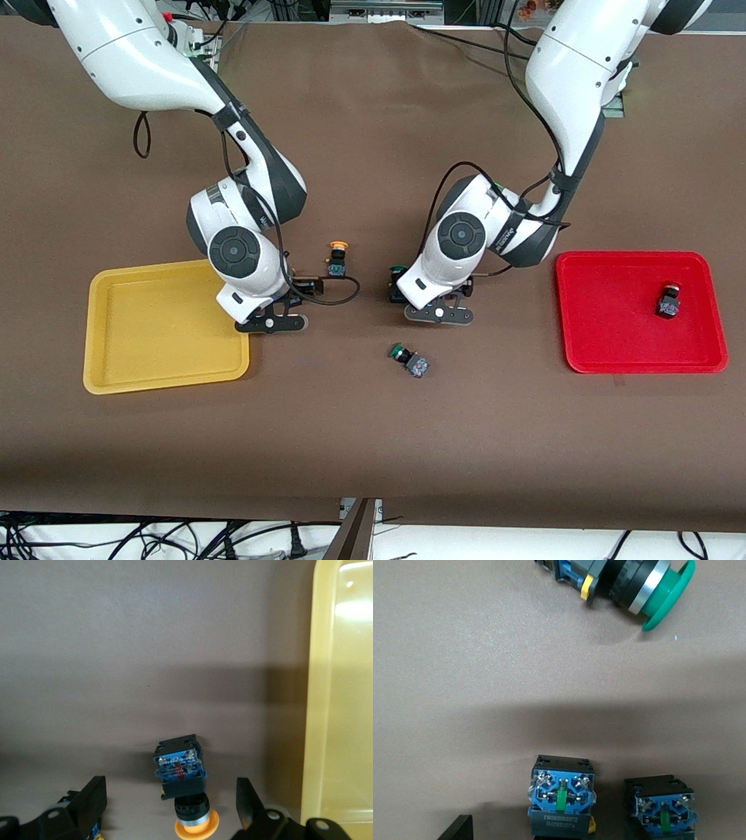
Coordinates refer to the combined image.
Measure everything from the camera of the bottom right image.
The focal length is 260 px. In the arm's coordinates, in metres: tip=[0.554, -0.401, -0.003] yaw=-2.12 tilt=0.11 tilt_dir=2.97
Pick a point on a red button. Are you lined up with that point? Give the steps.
Red button: at (559, 817)
Going straight down, the gripper lands at: (549, 821)
Gap right in the image ~ 0.006 m
Gap up in the image ~ 0.014 m
Image right, in the arm's axes = (cos(yaw), sin(yaw)) = (cos(-2.12), sin(-2.12)) = (-0.522, -0.853)
Image up, in the arm's axes = (-sin(yaw), cos(yaw)) = (0.853, -0.522)
Move = gap right * image right + gap up * image up = 0.006 * (-0.522, -0.853) + 0.014 * (0.853, -0.522) = (0.009, -0.012) m
Target = tip + move = (0.554, -0.401) + (0.009, -0.012) = (0.563, -0.413) m
Length of the move = sqrt(0.009**2 + (-0.012)**2) = 0.015 m
Lined up (within 0.02 m)? 0.015 < 0.02, so yes
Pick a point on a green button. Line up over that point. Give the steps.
Green button: at (630, 583)
Going straight down, the gripper lands at: (549, 821)
Gap right in the image ~ 0.044 m
Gap up in the image ~ 0.133 m
Image right, in the arm's axes = (cos(yaw), sin(yaw)) = (cos(-2.12), sin(-2.12)) = (-0.522, -0.853)
Image up, in the arm's axes = (-sin(yaw), cos(yaw)) = (0.853, -0.522)
Move = gap right * image right + gap up * image up = 0.044 * (-0.522, -0.853) + 0.133 * (0.853, -0.522) = (0.090, -0.107) m
Target = tip + move = (0.554, -0.401) + (0.090, -0.107) = (0.644, -0.508) m
Length of the move = sqrt(0.090**2 + (-0.107)**2) = 0.140 m
Lined up before moving (within 0.02 m)? 0.140 >= 0.02, so no
